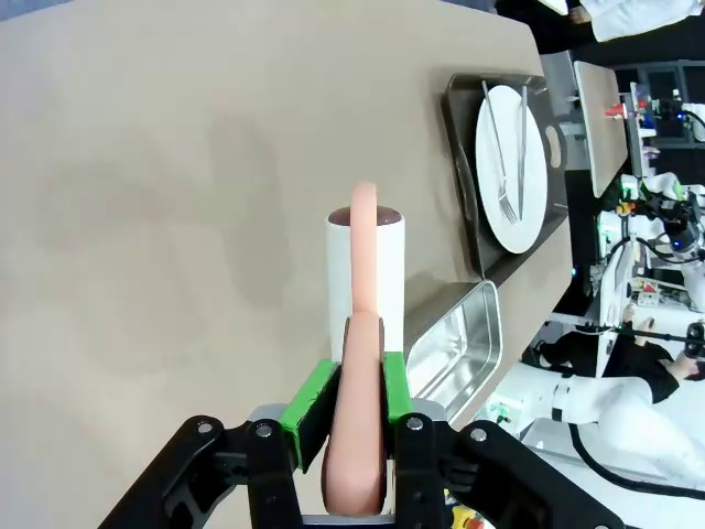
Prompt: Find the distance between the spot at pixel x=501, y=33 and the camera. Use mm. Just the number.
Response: 579

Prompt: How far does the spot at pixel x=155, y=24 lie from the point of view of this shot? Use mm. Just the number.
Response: 229

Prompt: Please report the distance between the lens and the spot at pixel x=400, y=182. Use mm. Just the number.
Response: 417

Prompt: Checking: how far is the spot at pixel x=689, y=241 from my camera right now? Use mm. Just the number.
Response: 621

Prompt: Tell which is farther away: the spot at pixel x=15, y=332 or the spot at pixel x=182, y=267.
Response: spot at pixel x=182, y=267

